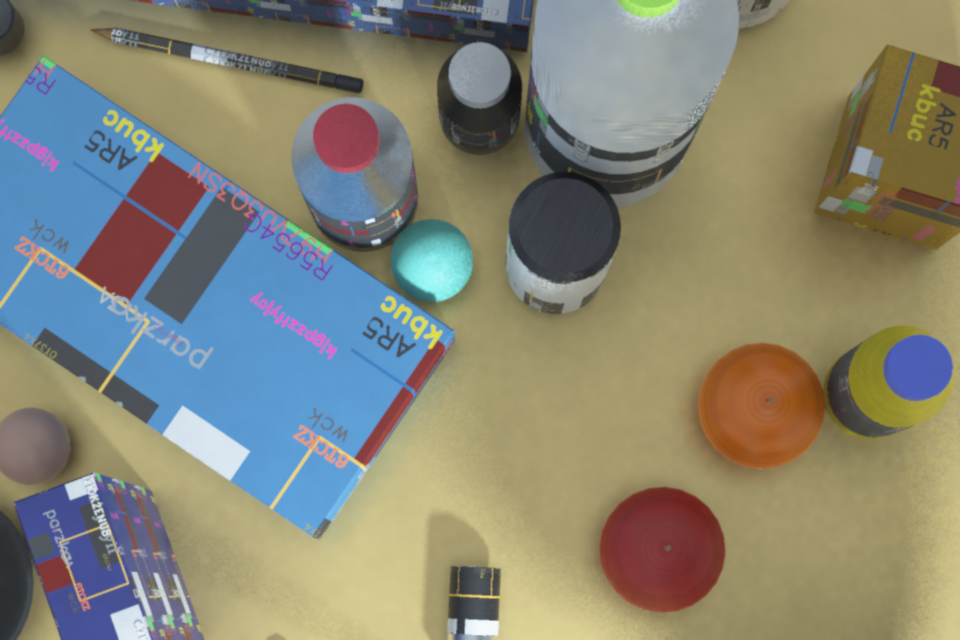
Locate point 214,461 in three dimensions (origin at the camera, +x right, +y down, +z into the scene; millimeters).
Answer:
(-133, 71, 1176)

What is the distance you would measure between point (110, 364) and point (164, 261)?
2.31 inches

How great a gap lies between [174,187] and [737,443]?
31.3 centimetres

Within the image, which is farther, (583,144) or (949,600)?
(949,600)

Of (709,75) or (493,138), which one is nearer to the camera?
(709,75)

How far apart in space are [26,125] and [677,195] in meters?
0.340

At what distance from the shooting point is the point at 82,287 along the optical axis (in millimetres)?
1186

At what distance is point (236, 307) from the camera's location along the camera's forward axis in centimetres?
118.5

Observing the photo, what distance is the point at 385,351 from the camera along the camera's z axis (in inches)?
46.57

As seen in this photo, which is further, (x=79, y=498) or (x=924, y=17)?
(x=924, y=17)

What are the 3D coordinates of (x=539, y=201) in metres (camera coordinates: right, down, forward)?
(0.028, -0.056, 1.104)

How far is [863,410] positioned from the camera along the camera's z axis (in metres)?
1.137

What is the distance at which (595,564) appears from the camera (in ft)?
3.996

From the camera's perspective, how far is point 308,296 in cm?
118.6

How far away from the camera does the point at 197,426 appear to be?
1.178 m

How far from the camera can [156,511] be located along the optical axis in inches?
47.60

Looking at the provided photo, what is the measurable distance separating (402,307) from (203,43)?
0.189m
